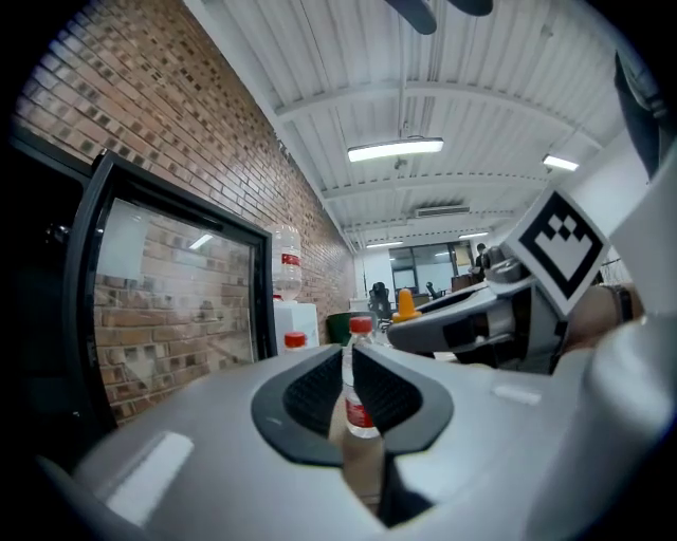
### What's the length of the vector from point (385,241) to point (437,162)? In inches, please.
96.4

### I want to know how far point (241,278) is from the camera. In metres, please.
0.322

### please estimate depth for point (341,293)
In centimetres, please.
318.3

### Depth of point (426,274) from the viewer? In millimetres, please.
4106

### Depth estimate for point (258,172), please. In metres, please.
1.016

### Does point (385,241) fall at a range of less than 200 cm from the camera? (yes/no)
no

